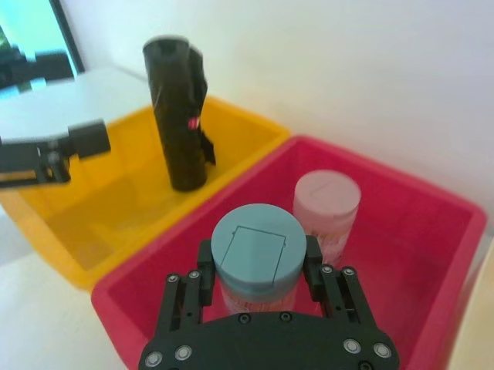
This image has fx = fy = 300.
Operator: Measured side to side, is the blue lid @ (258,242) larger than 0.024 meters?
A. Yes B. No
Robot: A
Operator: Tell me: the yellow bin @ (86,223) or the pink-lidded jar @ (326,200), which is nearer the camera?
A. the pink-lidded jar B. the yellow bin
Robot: A
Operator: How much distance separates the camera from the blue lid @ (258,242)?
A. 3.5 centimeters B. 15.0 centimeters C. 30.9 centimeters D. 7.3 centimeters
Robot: B
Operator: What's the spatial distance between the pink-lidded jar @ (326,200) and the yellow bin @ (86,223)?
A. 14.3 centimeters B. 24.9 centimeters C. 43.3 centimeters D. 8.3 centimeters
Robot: B
